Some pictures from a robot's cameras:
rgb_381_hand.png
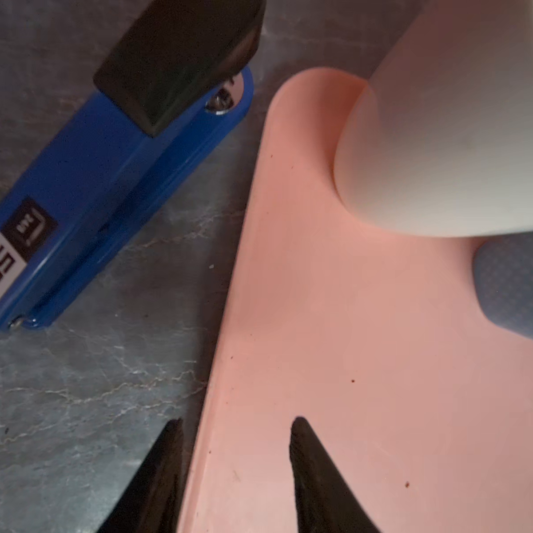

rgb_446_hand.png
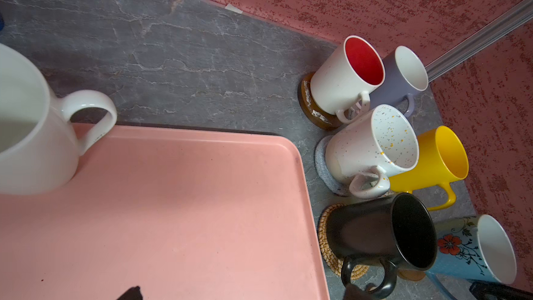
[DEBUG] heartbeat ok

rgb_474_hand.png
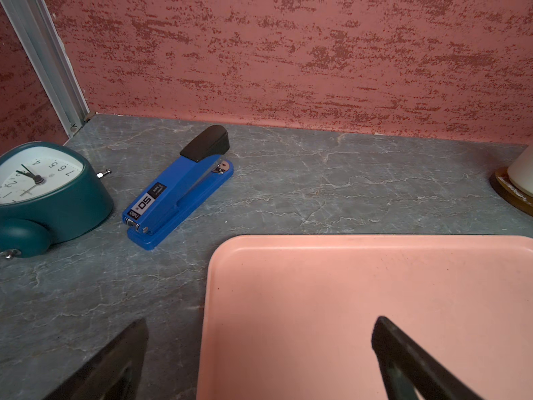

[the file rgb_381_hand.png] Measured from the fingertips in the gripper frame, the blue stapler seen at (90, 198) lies 5 centimetres to the left, 6 centimetres up and 4 centimetres forward.
